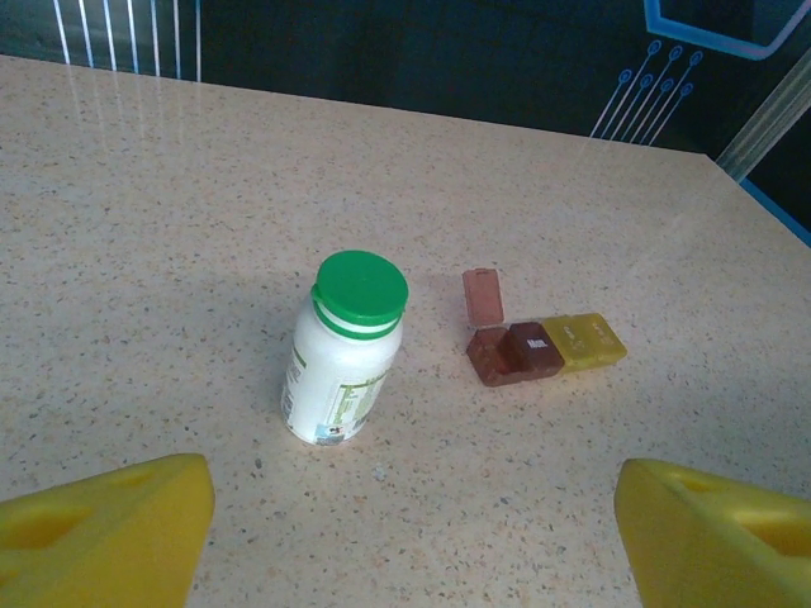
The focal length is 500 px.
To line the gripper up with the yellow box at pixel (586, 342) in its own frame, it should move 0.123 m right and 0.111 m down.
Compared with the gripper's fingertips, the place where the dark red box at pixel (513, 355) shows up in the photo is higher.
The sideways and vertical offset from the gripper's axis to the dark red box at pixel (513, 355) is 0.067 m right and 0.107 m down.
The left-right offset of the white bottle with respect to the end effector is 0.028 m left.
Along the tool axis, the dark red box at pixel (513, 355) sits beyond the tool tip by 0.210 m.
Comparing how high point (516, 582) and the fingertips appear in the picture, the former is lower.
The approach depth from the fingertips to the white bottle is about 0.111 m.
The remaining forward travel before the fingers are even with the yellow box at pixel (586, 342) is 0.234 m.
